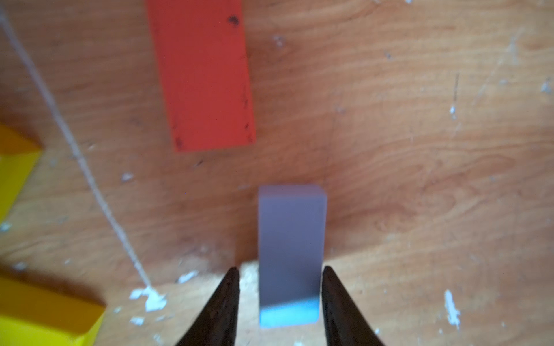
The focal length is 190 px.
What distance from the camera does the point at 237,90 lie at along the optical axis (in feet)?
0.22

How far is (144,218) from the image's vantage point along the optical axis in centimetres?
8.5

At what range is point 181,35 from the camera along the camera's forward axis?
0.210 ft

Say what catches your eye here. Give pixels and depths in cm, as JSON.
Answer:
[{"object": "blue block", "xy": [290, 239], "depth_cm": 7.8}]

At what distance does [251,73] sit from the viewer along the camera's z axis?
0.08 m

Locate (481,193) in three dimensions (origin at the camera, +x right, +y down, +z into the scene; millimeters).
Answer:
(107, 13, 103)

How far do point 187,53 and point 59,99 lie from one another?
5.4 centimetres

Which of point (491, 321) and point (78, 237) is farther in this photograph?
point (491, 321)

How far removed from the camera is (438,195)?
0.10m

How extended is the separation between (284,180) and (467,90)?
94mm

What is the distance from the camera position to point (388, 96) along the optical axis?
0.09 meters

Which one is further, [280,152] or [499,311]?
[499,311]

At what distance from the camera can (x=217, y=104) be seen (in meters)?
0.07

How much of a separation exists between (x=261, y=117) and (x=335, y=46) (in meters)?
0.04

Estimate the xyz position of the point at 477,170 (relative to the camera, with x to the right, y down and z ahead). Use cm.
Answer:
(10.1, 0.2, 9.9)

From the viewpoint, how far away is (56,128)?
74 mm

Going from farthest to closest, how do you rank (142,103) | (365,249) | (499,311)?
(499,311)
(365,249)
(142,103)

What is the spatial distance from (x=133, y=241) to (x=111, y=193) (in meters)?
0.02
